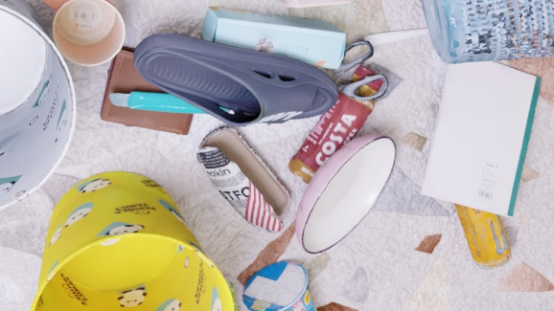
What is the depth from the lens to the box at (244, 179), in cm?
119.7
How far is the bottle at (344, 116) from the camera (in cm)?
119.7
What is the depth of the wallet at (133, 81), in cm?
114.4
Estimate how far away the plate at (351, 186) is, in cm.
119.2
